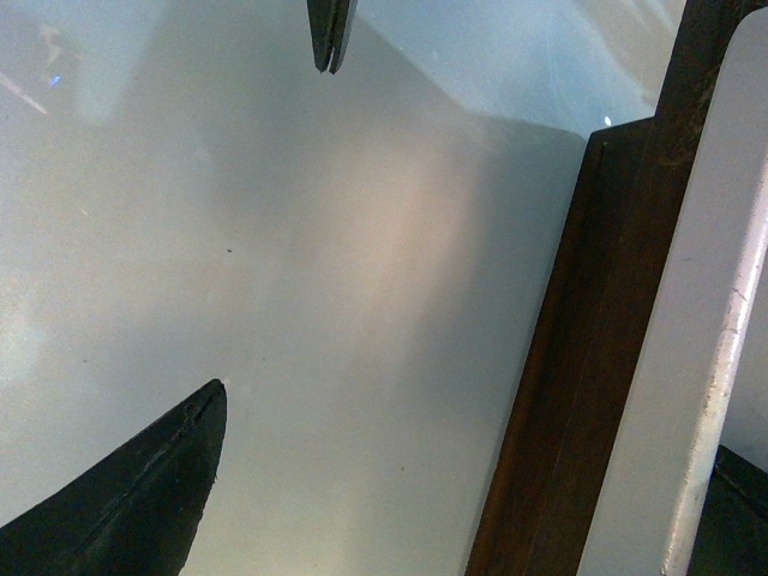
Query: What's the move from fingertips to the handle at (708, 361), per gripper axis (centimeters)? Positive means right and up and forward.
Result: +4.8, +1.9, -1.1
